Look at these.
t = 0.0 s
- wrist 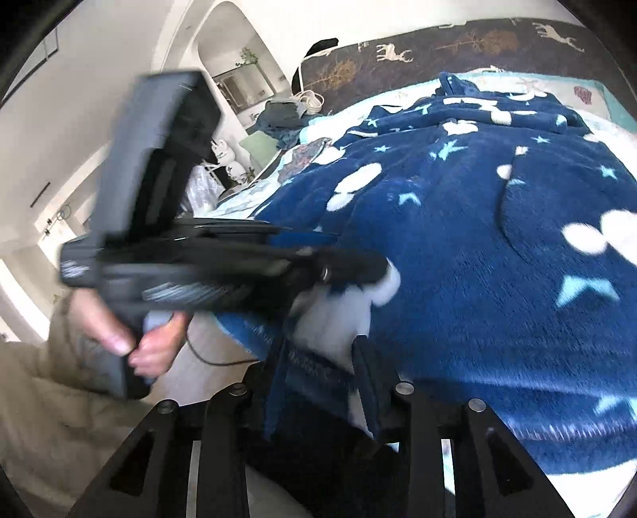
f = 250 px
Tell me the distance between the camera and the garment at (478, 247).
Seen from the camera, the garment at (478, 247) lies at a depth of 4.4 in.
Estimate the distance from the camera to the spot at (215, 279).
Looking through the camera, the spot at (215, 279) is about 3.4 in away.
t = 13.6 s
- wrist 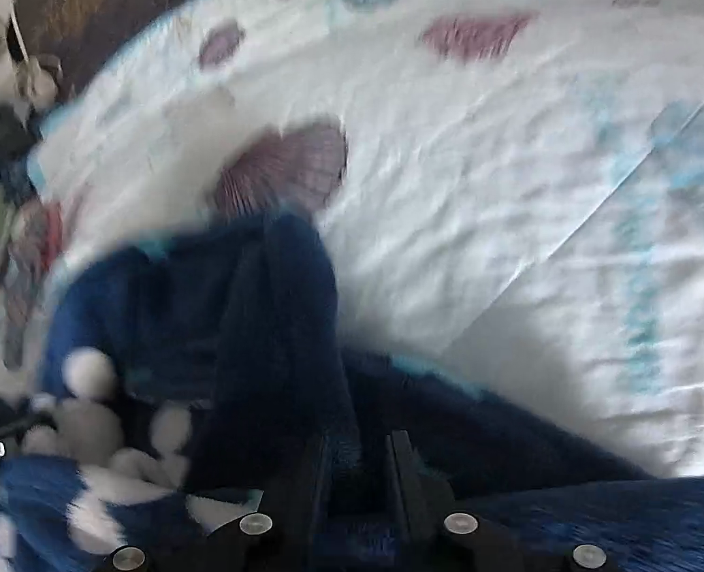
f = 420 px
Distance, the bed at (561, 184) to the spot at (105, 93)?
Going straight from the bed at (561, 184) to the spot at (105, 93) covers 36.3 in.
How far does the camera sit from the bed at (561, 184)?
Measured from the camera, the bed at (561, 184) is 6.7 in away.
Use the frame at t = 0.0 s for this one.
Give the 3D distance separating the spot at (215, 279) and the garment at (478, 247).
A straight line from the spot at (215, 279) to the garment at (478, 247) would be 5.0 in long.
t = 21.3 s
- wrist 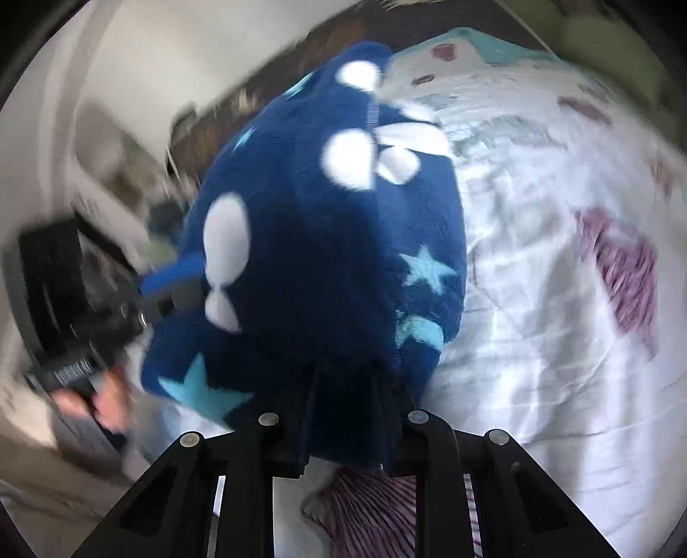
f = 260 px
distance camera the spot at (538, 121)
The image puts the spot at (538, 121) at a depth of 7.3 in.
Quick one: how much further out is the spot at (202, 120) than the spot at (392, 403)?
The range offset of the spot at (202, 120) beyond the spot at (392, 403) is 39.7 in.
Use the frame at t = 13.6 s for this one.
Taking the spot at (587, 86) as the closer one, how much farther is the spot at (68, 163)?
The depth gap between the spot at (587, 86) and the farther spot at (68, 163) is 19.2 in.
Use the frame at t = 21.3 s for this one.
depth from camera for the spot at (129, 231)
The image puts the spot at (129, 231) at a depth of 90.6 in.
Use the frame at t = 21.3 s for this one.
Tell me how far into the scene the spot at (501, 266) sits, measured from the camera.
The image puts the spot at (501, 266) at a depth of 5.1 in.
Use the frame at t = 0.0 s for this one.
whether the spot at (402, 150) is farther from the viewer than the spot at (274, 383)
yes
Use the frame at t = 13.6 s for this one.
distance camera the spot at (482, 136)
Measured from the camera, the spot at (482, 136) is 8.0 in away.
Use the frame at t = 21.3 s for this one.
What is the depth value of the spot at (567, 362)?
The z-distance from the camera to the spot at (567, 362) is 3.3 in.
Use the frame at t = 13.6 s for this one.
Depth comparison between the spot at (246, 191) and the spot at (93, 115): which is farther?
Out of the spot at (246, 191) and the spot at (93, 115), the one further from the camera is the spot at (93, 115).
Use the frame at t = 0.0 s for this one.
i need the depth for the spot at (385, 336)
The estimated depth of the spot at (385, 336) from the camera is 4.8 in.
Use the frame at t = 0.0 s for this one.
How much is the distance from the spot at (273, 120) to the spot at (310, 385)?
Going straight from the spot at (273, 120) to the spot at (310, 385) covers 56.0 in.
